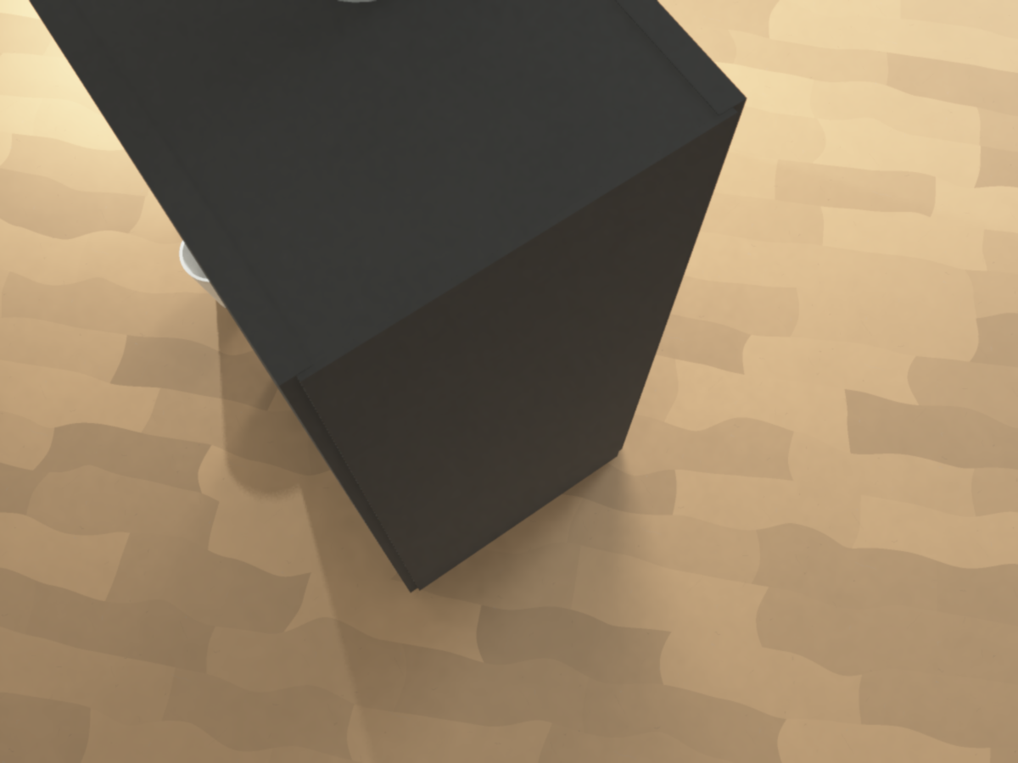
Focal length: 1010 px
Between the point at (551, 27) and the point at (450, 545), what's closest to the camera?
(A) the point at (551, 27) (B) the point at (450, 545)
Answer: A
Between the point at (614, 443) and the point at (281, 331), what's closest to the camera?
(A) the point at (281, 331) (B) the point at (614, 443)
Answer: A
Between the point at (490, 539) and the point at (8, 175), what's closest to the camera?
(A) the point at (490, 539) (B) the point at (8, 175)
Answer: A
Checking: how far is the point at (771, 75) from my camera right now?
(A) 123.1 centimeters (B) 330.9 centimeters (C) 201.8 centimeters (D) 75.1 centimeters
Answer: A
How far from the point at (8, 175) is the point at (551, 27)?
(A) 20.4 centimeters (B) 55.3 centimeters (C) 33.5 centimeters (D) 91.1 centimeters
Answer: D
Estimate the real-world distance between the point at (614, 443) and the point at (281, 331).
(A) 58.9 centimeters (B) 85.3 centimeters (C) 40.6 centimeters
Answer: A
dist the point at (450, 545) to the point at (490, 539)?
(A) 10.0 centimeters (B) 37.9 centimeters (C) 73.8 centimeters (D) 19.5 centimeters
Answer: A
